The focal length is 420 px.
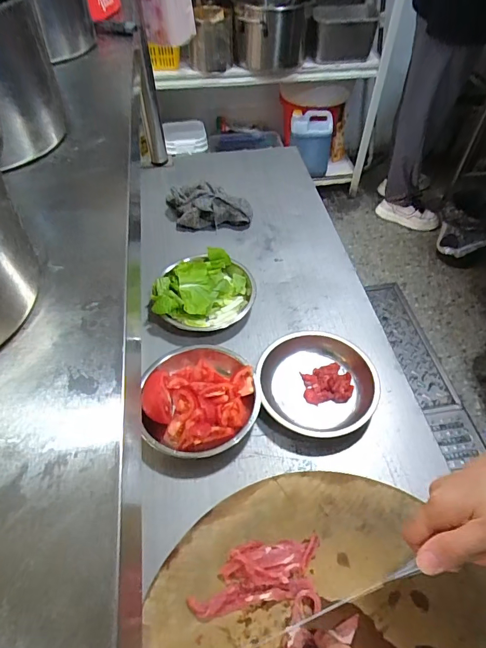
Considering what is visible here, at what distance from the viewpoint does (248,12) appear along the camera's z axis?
1384mm

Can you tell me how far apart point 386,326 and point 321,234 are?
90.9 cm

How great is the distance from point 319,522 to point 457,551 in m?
0.140

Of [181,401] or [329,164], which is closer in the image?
[181,401]

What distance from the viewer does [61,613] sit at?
154mm

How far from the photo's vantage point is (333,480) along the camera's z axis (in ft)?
1.392

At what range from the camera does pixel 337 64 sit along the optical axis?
1.616m

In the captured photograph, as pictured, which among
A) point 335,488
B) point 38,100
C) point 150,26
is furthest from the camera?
point 150,26

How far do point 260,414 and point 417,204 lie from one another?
1.733 m

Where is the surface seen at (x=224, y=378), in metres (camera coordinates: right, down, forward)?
(-0.024, 0.070, 0.540)

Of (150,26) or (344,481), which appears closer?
(344,481)

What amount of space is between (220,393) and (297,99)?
1.641 metres

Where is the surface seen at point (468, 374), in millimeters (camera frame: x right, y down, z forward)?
(773, 172, 1427)

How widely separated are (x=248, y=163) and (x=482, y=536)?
2.490 feet

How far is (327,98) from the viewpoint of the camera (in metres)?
1.730

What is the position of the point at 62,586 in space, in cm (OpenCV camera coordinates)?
(-6.9, 10.0, 15.9)

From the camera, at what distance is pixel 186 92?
157.3cm

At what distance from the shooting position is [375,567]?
1.233 ft

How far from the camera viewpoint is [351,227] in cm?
192.0

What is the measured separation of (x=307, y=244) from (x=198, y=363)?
0.304 m

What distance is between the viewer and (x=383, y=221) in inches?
76.03

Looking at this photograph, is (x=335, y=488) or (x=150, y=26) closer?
(x=335, y=488)

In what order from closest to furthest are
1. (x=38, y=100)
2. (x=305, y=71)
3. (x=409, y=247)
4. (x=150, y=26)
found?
(x=38, y=100) → (x=150, y=26) → (x=305, y=71) → (x=409, y=247)
